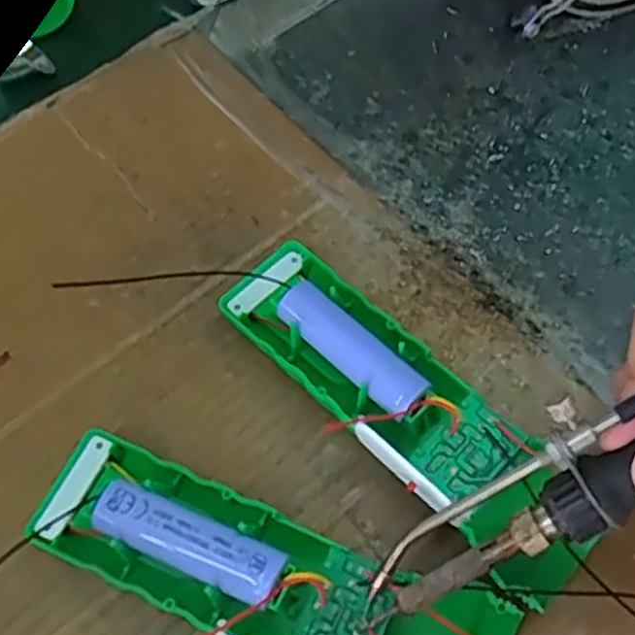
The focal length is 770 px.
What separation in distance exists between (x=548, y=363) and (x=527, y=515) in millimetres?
96

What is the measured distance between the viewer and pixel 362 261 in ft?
1.07

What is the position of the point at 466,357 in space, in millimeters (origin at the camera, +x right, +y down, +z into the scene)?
(60, 16, 306)

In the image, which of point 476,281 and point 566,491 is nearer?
point 566,491

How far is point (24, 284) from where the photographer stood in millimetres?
324

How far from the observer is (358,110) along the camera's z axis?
36.3 centimetres

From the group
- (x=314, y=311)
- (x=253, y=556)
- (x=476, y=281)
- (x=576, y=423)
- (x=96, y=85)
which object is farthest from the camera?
(x=96, y=85)

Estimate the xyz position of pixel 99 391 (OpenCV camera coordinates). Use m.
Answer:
(-0.082, 0.028, 0.305)

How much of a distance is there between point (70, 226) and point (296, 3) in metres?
0.16

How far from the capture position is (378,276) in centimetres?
32.2

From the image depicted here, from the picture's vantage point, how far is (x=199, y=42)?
1.212 feet

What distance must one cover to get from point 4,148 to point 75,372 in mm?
111

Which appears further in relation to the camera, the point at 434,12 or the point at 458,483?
the point at 434,12

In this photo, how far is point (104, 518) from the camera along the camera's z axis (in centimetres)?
25.9

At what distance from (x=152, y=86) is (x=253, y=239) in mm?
94

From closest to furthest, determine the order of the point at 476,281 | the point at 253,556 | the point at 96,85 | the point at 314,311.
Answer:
the point at 253,556 < the point at 314,311 < the point at 476,281 < the point at 96,85

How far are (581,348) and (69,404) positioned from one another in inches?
8.03

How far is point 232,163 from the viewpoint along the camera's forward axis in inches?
13.54

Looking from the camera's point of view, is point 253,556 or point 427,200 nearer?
point 253,556

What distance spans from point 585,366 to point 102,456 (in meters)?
0.19

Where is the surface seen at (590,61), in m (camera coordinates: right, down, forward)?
(0.137, -0.129, 0.368)

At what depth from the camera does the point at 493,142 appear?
0.35 metres

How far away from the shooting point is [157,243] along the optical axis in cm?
33.0
